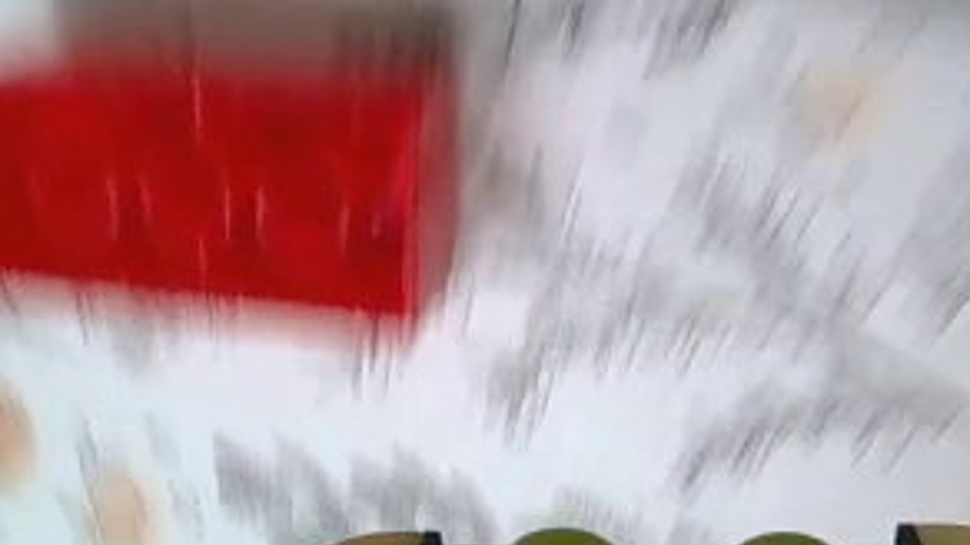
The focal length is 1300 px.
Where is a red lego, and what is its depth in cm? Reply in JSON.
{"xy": [167, 157], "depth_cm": 16.9}
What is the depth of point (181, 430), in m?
0.20
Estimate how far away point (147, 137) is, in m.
0.17
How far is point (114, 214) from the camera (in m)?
0.17
